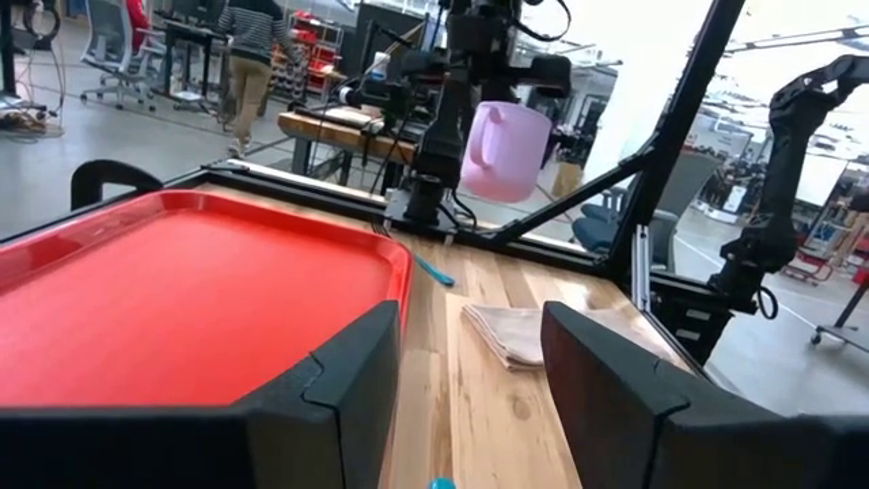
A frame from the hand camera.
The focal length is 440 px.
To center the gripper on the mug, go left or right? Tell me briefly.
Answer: For the mug, it's right.
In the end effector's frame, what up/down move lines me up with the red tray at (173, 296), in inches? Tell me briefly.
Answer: It's 4.9 inches down.
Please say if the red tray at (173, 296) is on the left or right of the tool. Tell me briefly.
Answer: It's left for the red tray.
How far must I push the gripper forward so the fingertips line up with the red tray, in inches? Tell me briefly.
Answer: 10.7 inches ahead.
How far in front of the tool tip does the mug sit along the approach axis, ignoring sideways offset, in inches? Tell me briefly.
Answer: 13.9 inches in the pointing direction.
